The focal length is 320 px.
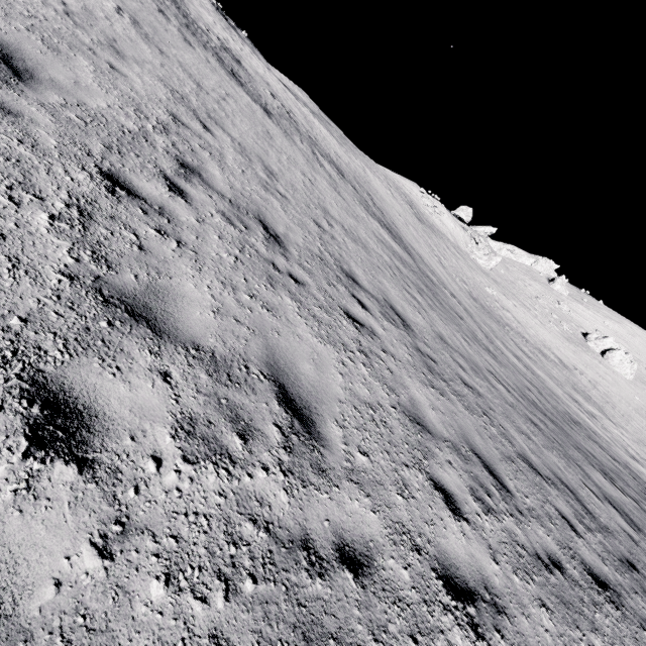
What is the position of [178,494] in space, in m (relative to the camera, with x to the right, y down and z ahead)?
(-0.93, 1.09, 2.07)

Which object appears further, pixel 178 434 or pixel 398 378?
pixel 398 378

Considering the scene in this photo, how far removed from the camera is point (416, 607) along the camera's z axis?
2.63 m

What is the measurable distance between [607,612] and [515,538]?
190cm

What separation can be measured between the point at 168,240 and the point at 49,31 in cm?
533

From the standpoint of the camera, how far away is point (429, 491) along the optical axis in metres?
3.89

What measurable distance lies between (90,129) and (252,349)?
399 cm

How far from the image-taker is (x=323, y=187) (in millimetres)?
13219

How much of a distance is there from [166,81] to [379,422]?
972 centimetres

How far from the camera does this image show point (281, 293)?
492 centimetres

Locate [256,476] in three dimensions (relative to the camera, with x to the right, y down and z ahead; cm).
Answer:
(-51, 120, 251)

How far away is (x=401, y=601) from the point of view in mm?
2580

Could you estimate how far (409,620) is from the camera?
2506 mm

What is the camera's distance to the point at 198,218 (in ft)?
15.8

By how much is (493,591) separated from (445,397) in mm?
3472

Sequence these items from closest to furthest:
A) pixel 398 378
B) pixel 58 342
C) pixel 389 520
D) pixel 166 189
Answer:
pixel 58 342, pixel 389 520, pixel 166 189, pixel 398 378

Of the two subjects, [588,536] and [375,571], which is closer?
[375,571]

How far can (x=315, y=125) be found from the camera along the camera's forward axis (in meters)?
26.5

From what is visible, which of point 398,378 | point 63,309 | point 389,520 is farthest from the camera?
point 398,378

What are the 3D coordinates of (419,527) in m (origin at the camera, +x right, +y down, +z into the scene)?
(0.99, 2.11, 3.33)

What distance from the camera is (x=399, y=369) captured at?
5.91 meters

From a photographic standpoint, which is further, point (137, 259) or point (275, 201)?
point (275, 201)

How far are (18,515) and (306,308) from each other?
3957mm
